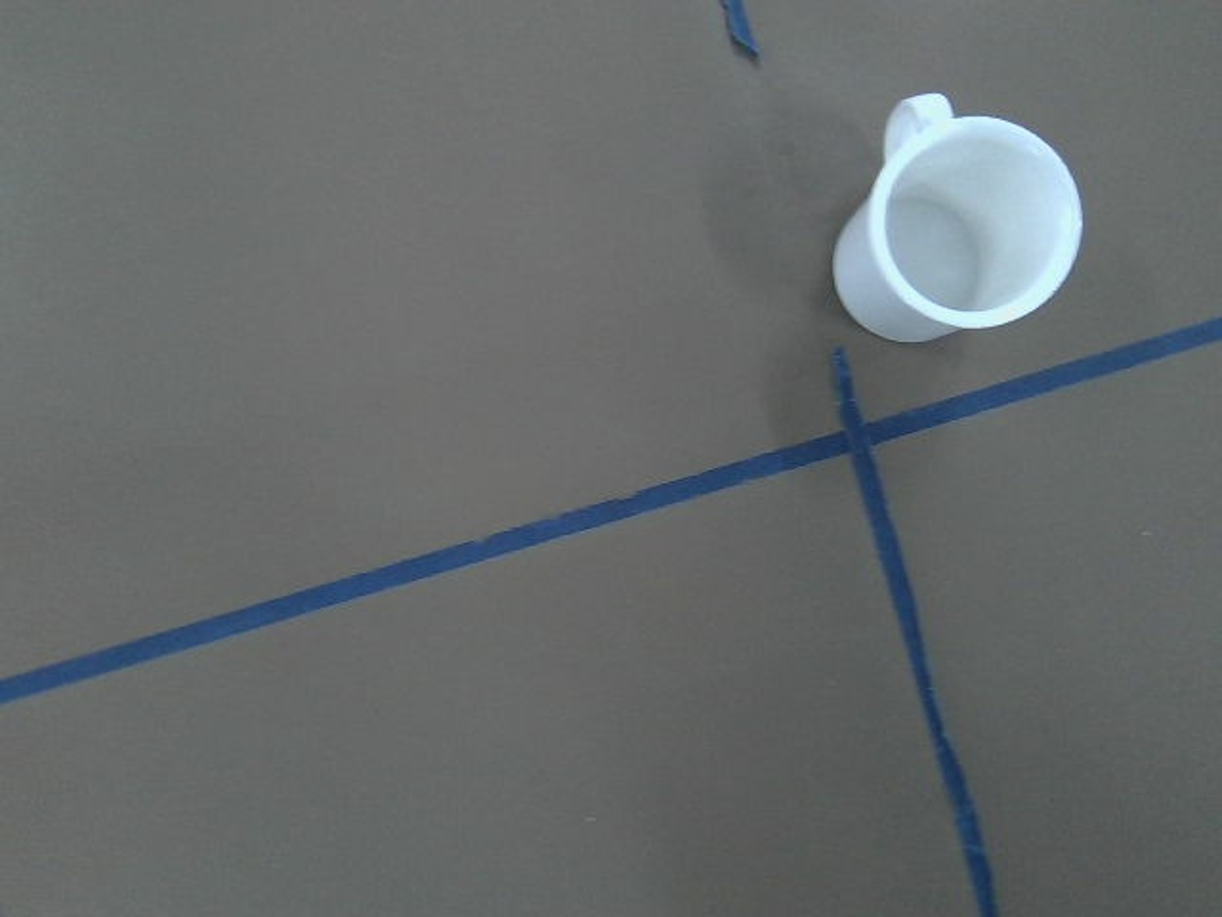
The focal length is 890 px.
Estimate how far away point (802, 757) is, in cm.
37.6
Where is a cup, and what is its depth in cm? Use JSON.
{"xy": [965, 234], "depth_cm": 38.1}
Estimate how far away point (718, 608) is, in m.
0.38
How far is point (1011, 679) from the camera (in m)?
0.38
